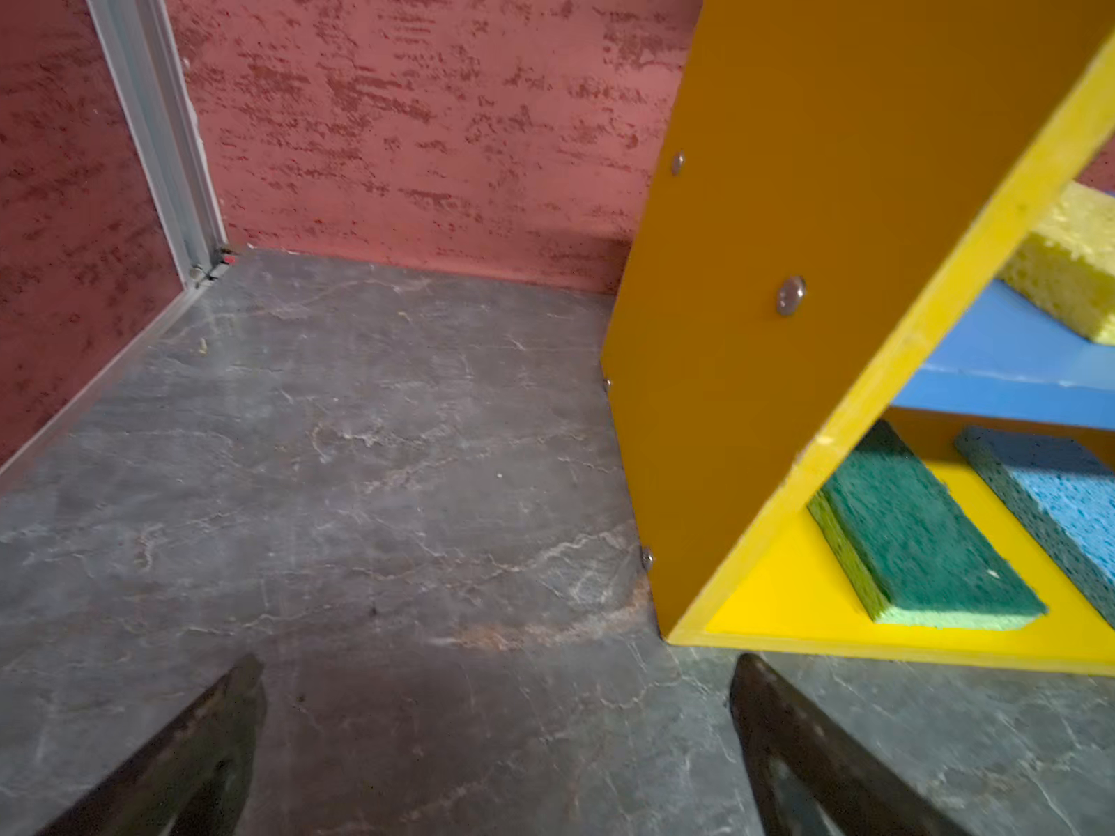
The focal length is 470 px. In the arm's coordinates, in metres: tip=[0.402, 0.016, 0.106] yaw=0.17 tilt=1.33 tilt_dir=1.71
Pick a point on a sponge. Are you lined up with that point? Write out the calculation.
Sponge: at (927, 573)
Spot straight below the gripper: (459, 814)
Offset right in the image ≈ 0.204 m
Offset up in the image ≈ 0.077 m
Image right, in the arm's axes = (cos(yaw), sin(yaw)) = (cos(0.17), sin(0.17)) = (0.986, 0.169)
Image up, in the arm's axes = (-sin(yaw), cos(yaw)) = (-0.169, 0.986)
Move = offset right × image right + offset up × image up = 0.204 × (0.986, 0.169) + 0.077 × (-0.169, 0.986) = (0.188, 0.110) m
Target = tip + move = (0.402, 0.016) + (0.188, 0.110) = (0.590, 0.126) m
Distance to move = √(0.188² + 0.110²) = 0.218 m
Lined up (within 0.02 m)? 0.218 ≥ 0.02, so no
